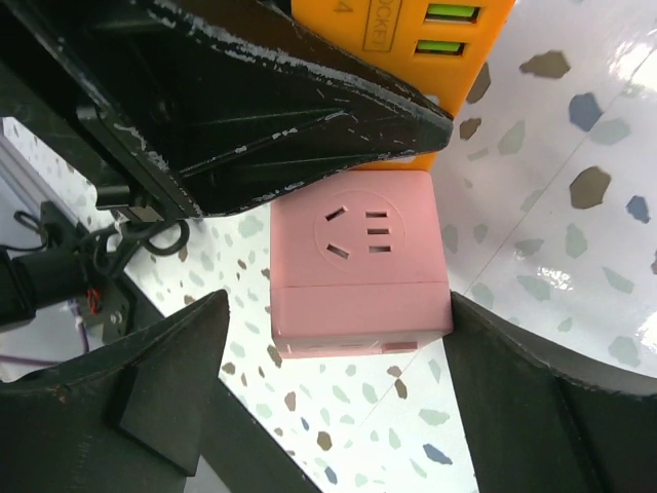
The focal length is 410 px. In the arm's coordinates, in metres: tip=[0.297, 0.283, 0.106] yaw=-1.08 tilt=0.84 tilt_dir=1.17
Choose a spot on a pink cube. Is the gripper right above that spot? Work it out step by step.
Pink cube: at (358, 263)
Going straight down, the gripper lands at: (332, 301)
Offset right in the image ≈ 0.015 m
Offset up in the image ≈ 0.019 m
Image right, in the arm's axes = (cos(yaw), sin(yaw)) = (cos(-1.08), sin(-1.08)) = (0.471, -0.882)
Image up, in the arm's axes = (-sin(yaw), cos(yaw)) = (0.882, 0.471)
Move = offset right × image right + offset up × image up = 0.015 × (0.471, -0.882) + 0.019 × (0.882, 0.471) = (0.024, -0.004) m
New position = tip + move = (0.297, 0.283) + (0.024, -0.004) = (0.321, 0.279) m
Length of the move = √(0.024² + (-0.004)²) = 0.024 m
Lined up (within 0.02 m)? 0.024 ≥ 0.02, so no
